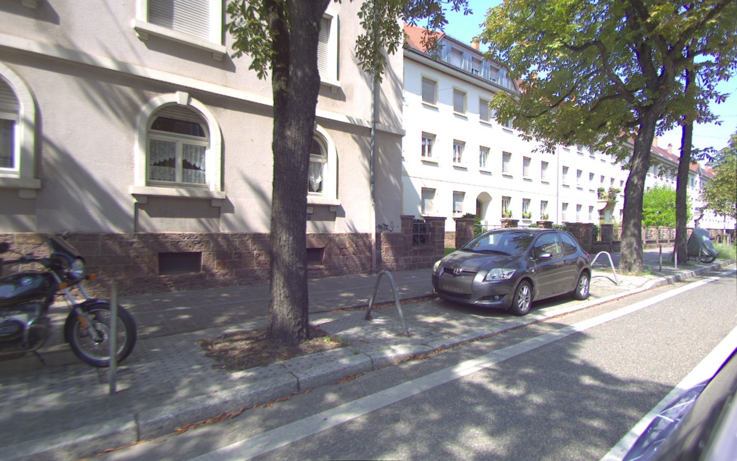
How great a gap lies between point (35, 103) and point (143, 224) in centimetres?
247

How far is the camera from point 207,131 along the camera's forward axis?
8146mm

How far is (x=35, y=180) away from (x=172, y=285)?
275 centimetres

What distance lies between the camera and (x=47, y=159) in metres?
6.35

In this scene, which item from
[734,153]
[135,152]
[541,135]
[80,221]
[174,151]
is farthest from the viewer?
[734,153]

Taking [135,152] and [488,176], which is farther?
[488,176]

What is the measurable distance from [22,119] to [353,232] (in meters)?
6.93

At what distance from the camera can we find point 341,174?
33.2ft

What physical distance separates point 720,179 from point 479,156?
64.7 feet

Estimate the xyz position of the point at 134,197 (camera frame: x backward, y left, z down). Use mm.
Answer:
(-7158, 4298, -513)

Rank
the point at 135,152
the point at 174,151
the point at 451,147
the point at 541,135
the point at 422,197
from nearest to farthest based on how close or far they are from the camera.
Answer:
the point at 135,152, the point at 174,151, the point at 541,135, the point at 422,197, the point at 451,147

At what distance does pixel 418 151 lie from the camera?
67.6 ft

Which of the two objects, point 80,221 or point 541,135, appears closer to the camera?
point 80,221

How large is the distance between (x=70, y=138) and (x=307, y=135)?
15.7 feet

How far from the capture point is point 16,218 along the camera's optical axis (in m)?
6.15

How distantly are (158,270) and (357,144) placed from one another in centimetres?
575

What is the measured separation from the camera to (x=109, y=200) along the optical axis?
6.91m

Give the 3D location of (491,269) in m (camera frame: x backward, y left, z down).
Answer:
(-6.48, -2.17, 0.71)

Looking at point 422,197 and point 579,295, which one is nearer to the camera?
point 579,295

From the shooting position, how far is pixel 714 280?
1161 centimetres

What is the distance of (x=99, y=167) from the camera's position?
6796 mm

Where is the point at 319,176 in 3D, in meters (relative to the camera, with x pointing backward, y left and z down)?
(-9.99, 1.16, -1.26)

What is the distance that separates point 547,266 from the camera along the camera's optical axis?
720cm
